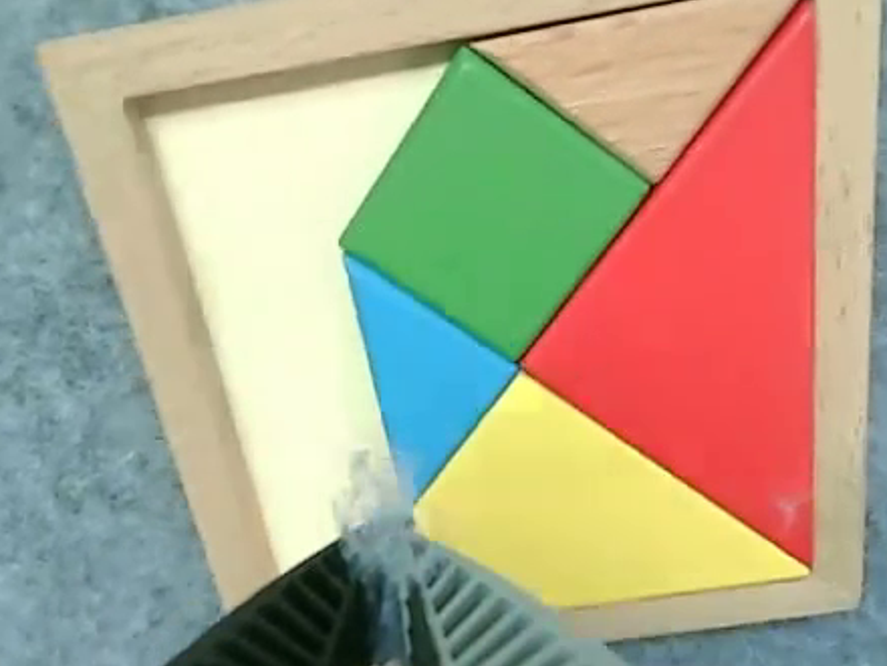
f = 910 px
From the image, the width of the green square at (496,210) is estimated at 34 mm.
The distance of the small blue triangle at (426,372) from the yellow triangle at (597,513) is about 40 mm.
From the look of it, the square wooden tray at (466,9) is 128 mm from the camera.
